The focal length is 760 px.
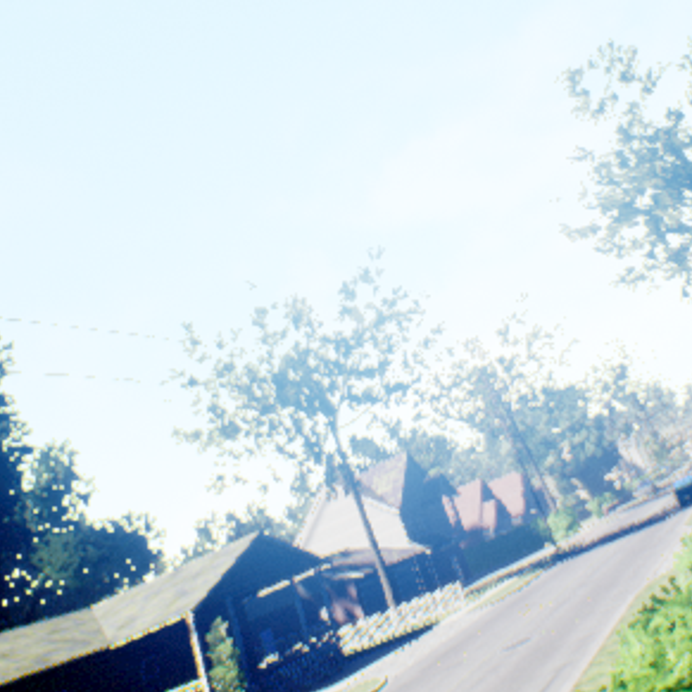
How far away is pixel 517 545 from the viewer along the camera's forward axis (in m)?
71.9

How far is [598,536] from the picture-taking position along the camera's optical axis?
54.8 m

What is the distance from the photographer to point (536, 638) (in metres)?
23.2

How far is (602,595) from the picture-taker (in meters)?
25.7

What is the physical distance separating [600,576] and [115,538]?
6499 cm

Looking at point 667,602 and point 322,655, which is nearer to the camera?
point 667,602

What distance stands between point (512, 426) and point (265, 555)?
44.3m

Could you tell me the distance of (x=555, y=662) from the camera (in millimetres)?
18804

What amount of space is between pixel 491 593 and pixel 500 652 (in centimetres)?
2130

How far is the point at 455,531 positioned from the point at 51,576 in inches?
1476

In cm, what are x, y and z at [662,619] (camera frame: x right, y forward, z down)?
(306, 775, 251)

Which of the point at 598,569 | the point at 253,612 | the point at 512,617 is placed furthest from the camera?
the point at 253,612

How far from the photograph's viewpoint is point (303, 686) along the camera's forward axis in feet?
116

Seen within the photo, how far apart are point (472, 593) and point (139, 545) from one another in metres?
45.9

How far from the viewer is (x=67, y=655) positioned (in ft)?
109

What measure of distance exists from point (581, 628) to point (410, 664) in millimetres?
9299

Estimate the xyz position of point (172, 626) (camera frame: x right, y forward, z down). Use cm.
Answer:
(-791, 3949, 1247)

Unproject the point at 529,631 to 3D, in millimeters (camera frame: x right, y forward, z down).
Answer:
(5716, 25076, 8334)

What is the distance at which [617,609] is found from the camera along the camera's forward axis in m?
22.2

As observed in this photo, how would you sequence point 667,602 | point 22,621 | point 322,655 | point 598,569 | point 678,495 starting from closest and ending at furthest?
point 667,602, point 598,569, point 322,655, point 678,495, point 22,621

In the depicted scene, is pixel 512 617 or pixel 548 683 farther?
pixel 512 617

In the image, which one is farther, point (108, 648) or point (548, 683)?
point (108, 648)

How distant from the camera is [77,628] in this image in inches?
1482
